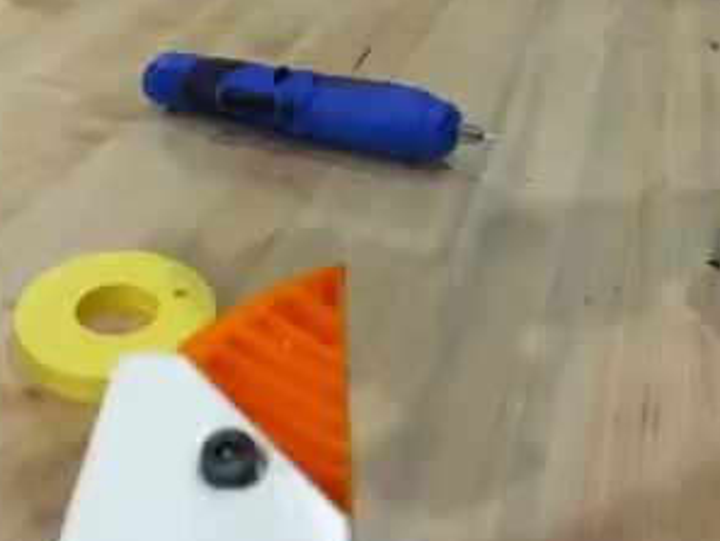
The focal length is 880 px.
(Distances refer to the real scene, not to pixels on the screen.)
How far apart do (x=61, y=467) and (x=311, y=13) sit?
0.511 metres

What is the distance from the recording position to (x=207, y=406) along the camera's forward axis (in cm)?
14.5

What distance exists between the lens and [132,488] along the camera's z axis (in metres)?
0.129

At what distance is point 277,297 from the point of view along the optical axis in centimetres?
17.6

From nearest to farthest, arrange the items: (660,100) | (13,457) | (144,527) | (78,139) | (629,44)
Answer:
(144,527)
(13,457)
(78,139)
(660,100)
(629,44)

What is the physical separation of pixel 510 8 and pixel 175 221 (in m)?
0.458

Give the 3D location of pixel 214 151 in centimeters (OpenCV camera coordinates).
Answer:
(-9.2, -7.5, 55.4)

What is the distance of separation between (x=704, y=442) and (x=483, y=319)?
0.116 m

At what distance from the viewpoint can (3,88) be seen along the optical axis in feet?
1.938

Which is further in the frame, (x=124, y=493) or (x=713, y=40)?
(x=713, y=40)

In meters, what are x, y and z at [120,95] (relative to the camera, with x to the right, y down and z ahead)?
(-0.164, -0.119, 0.598)

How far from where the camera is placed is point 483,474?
367mm

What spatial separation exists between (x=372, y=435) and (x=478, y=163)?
251 millimetres

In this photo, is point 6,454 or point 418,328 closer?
point 6,454

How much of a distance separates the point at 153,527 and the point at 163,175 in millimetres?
421

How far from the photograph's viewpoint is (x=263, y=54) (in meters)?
0.675

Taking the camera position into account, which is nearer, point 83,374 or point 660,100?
point 83,374

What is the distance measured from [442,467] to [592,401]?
3.36 inches

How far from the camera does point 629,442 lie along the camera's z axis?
390mm

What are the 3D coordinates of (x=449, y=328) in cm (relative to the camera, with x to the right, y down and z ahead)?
(4.4, 2.9, 43.8)

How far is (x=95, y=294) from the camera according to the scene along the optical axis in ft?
1.348

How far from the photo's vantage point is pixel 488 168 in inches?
22.38

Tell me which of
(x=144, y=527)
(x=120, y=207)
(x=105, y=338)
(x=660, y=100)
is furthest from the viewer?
(x=660, y=100)
